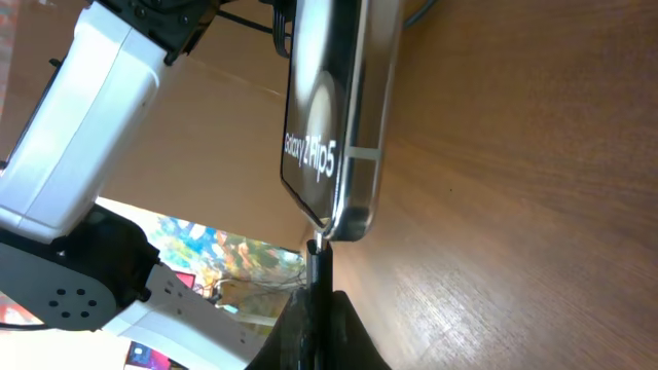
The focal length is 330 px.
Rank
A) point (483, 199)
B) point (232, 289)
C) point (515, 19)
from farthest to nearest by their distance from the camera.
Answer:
point (232, 289)
point (515, 19)
point (483, 199)

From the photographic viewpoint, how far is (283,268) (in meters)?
2.552

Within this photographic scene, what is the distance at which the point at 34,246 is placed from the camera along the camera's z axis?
24.9cm

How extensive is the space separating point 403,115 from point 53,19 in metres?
0.736

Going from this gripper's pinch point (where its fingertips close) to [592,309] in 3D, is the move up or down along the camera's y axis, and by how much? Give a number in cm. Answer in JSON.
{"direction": "down", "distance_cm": 6.1}

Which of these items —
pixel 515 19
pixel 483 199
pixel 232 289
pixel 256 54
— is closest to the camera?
pixel 483 199

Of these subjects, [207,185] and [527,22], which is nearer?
[527,22]

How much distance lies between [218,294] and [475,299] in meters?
2.340

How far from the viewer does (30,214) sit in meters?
0.242

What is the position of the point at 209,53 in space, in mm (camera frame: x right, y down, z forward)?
(-275, -306, 783)

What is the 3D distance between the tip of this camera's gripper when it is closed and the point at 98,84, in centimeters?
22.5

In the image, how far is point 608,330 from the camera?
9.40 inches

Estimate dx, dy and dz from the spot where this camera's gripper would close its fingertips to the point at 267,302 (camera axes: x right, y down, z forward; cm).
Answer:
(-42.4, 83.2, 233.7)

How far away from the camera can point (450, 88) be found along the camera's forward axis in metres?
0.503

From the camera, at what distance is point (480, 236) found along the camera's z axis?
0.368 metres

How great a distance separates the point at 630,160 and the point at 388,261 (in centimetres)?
33.0

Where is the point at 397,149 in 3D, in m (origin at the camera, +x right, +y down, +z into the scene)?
(0.128, -0.062, 0.599)

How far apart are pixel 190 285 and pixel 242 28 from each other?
211.3 centimetres

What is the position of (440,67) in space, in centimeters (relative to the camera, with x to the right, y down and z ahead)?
(18.8, -19.1, 54.6)

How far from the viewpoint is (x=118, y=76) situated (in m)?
0.223

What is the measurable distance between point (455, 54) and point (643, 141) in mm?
314

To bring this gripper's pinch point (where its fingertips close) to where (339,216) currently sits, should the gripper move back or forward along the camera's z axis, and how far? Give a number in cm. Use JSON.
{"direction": "back", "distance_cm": 3.2}

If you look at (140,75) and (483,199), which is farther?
(483,199)

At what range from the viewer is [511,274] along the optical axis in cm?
32.1

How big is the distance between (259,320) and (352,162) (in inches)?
100.07

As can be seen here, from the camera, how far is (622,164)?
26.0 centimetres
